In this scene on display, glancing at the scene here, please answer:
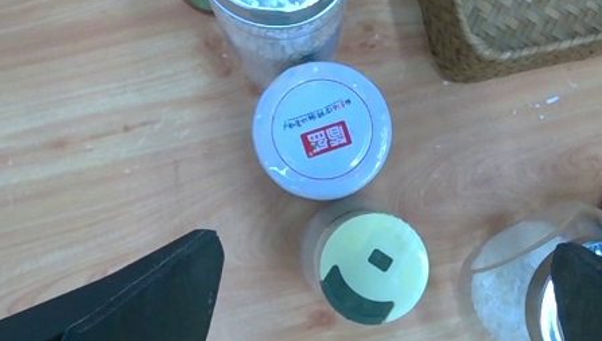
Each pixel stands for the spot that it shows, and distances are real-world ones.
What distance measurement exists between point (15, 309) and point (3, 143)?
0.093 m

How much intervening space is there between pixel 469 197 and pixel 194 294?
0.816 ft

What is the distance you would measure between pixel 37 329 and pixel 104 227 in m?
0.270

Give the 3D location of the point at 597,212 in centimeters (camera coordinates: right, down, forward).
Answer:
(15.3, 2.2, 28.2)

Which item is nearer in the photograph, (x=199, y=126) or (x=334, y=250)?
(x=334, y=250)

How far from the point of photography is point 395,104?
1.158ft

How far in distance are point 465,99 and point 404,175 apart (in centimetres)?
6.2

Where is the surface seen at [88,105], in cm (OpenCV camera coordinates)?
(-12.0, -3.7, 35.4)

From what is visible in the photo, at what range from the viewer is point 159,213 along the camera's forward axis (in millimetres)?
350

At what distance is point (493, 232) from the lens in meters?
0.348

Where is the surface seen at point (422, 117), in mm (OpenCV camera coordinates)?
(75, -32, 352)

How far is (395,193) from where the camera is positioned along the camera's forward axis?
35.0cm

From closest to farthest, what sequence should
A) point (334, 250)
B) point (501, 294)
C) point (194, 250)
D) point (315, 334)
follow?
point (194, 250)
point (334, 250)
point (501, 294)
point (315, 334)

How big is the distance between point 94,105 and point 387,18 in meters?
0.179

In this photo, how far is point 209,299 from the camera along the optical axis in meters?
0.147

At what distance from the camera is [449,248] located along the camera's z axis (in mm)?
348

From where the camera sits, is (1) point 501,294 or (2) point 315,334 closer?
(1) point 501,294

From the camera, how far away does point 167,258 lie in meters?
0.125

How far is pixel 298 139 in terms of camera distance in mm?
256

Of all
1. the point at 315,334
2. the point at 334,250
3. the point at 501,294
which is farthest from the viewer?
the point at 315,334

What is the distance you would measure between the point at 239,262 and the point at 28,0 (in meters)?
0.192

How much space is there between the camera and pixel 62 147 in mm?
353

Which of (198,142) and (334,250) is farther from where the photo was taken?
(198,142)
